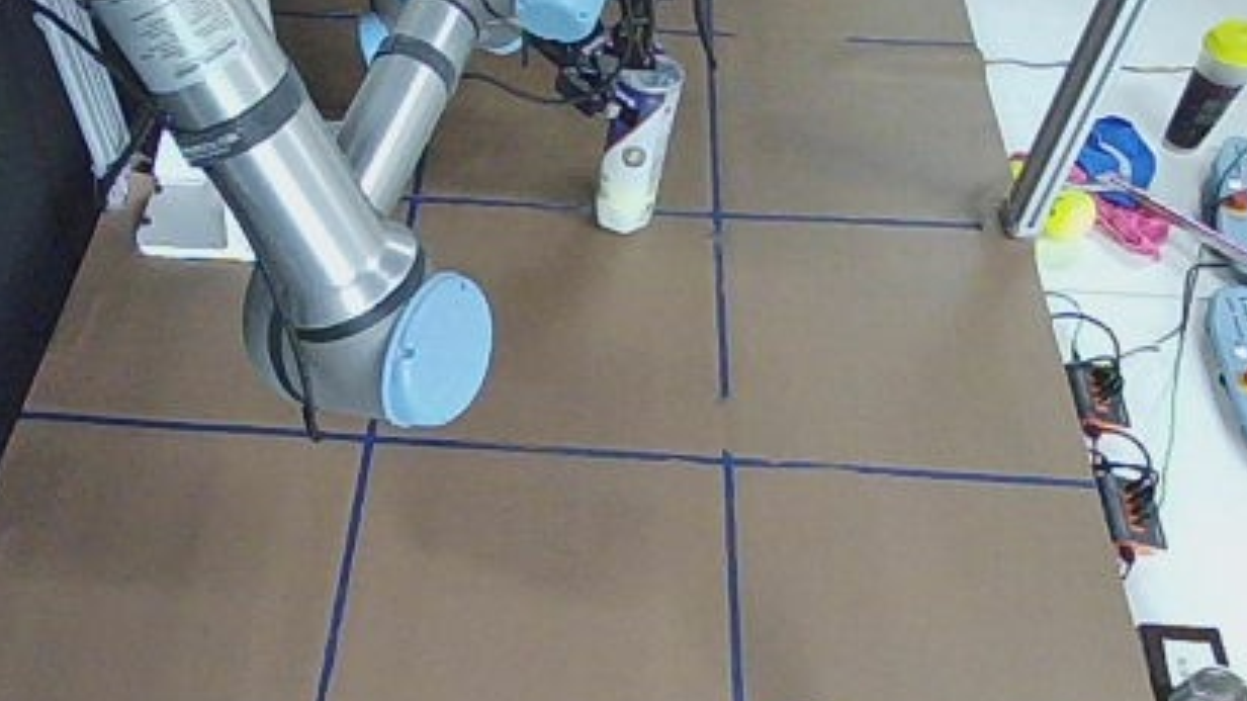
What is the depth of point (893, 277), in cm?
140.2
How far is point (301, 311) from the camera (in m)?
0.80
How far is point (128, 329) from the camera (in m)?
1.35
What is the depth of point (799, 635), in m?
1.11
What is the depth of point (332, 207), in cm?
75.6
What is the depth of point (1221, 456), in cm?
136.9
